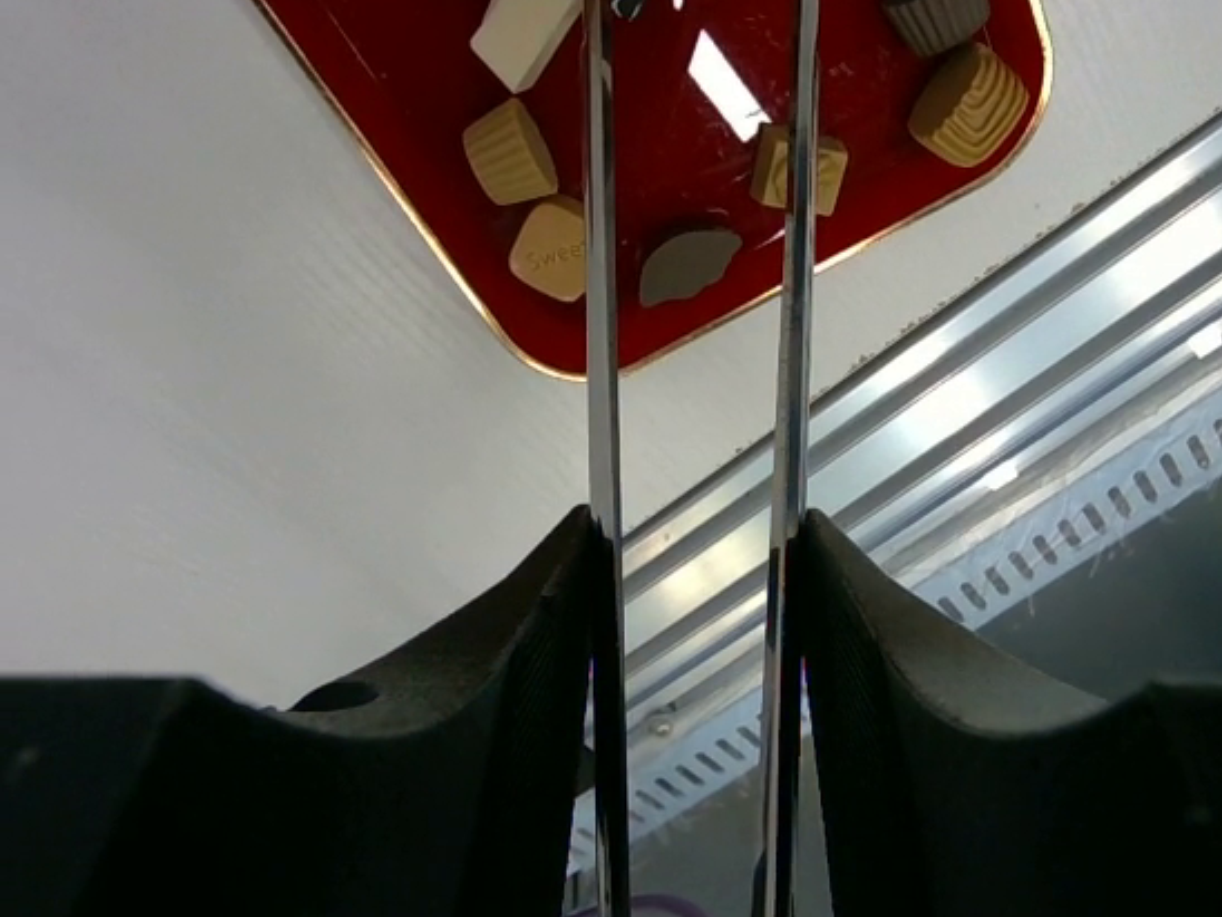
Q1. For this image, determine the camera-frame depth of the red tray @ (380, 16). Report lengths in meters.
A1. From the lens, the red tray @ (380, 16) is about 0.218 meters away.

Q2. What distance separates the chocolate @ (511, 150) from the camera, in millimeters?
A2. The chocolate @ (511, 150) has a depth from the camera of 223 millimeters.

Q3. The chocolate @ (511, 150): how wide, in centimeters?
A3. The chocolate @ (511, 150) has a width of 2.0 centimeters.

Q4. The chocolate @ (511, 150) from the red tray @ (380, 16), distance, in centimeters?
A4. A straight line from the chocolate @ (511, 150) to the red tray @ (380, 16) would be 4.6 centimeters long.

